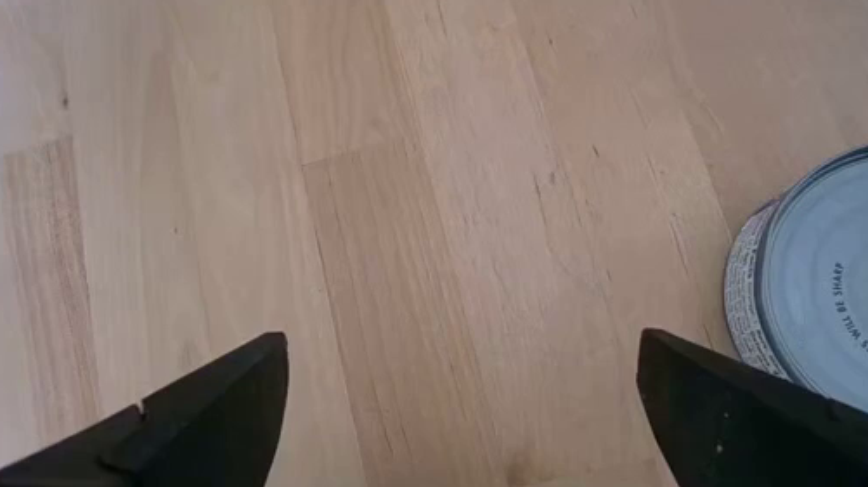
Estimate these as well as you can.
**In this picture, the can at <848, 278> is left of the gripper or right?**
Right

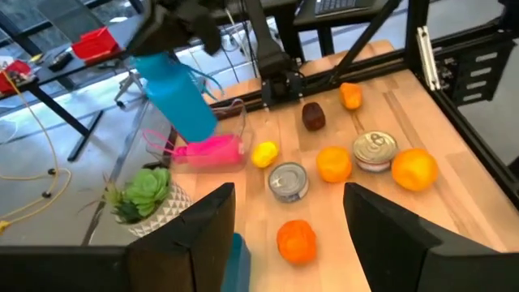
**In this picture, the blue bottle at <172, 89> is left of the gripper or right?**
Left

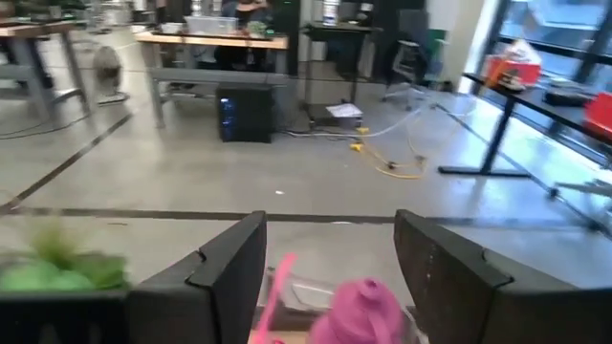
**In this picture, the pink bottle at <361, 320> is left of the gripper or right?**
Right

